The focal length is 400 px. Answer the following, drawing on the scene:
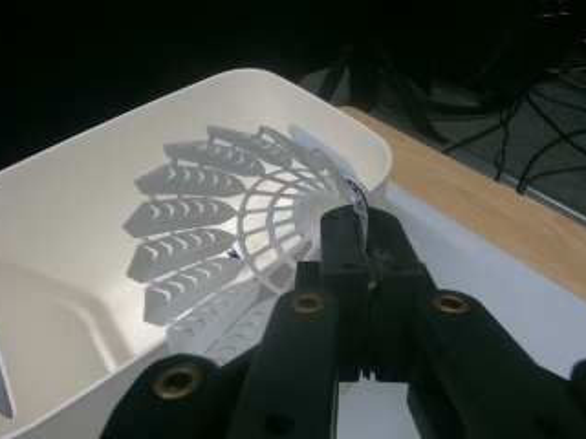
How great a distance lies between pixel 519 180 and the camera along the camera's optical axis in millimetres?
1267

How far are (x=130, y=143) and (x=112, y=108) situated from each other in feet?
3.37

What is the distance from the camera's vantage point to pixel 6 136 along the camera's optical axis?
3.553 feet

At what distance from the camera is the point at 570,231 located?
0.39 meters

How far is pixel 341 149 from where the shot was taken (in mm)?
293

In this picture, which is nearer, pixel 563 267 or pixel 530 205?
pixel 563 267

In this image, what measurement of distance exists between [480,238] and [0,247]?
392 mm

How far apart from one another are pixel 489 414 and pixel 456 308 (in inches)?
0.91

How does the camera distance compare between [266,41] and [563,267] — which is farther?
[266,41]

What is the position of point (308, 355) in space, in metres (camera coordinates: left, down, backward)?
(-0.002, 0.021, -0.060)

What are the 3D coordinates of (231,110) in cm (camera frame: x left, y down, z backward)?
(5.3, -9.5, -35.1)

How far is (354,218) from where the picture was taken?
113 mm

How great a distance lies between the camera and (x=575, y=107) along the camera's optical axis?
4.805 ft

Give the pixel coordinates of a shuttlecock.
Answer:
(229,238)

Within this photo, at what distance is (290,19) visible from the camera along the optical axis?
1.41m

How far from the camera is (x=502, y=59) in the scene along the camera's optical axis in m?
1.32

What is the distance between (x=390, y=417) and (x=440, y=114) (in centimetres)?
144.4

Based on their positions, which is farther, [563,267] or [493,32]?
[493,32]
